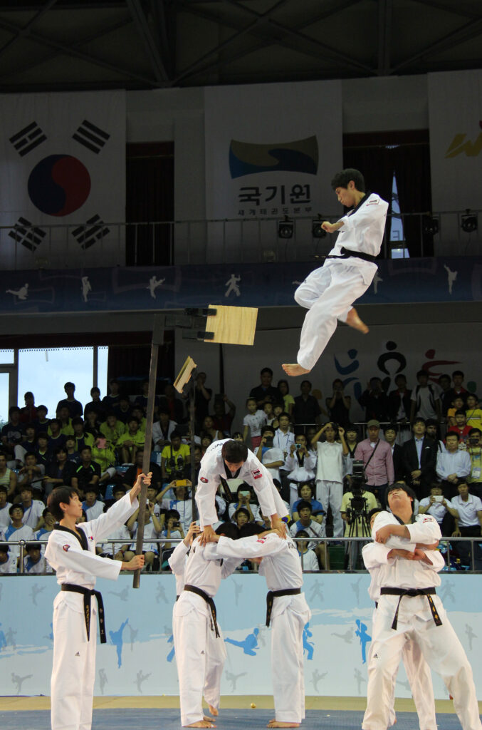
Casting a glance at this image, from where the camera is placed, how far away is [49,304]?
14.4 metres

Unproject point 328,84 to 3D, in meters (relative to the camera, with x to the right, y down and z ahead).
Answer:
(1.63, -5.23, 15.86)

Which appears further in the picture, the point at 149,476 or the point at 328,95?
the point at 328,95

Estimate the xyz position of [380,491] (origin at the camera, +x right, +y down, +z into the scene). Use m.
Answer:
(1.88, 1.71, 11.48)

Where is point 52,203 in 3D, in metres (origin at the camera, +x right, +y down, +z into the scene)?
(-3.58, -3.06, 16.14)

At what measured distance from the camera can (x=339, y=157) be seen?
618 inches

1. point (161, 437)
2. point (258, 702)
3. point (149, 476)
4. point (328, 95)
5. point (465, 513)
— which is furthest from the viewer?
point (328, 95)

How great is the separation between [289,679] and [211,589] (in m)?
0.96

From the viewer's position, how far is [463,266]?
13.8 metres

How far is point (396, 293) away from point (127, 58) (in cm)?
774

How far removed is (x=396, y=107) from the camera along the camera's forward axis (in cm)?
1625

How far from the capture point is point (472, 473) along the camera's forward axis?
11.4 metres

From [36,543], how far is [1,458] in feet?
11.2

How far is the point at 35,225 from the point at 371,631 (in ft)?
31.9

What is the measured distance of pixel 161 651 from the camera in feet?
30.3

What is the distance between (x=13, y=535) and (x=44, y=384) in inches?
259

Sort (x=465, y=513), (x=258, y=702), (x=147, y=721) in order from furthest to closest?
(x=465, y=513) → (x=258, y=702) → (x=147, y=721)

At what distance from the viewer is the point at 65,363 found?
17.0m

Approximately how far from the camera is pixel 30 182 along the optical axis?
1617 centimetres

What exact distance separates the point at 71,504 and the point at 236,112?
11376 millimetres

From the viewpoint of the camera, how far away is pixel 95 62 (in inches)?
664

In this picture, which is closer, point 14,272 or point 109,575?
point 109,575
